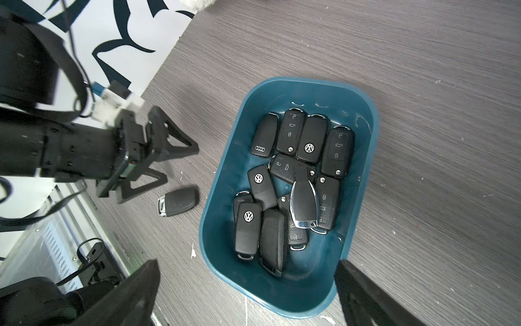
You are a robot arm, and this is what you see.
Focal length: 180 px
In reality, the car key is 40 millimetres wide.
In the real scene, the storage box at (282, 296) and the car key at (177, 201) are separated by 212 millimetres, point to point.
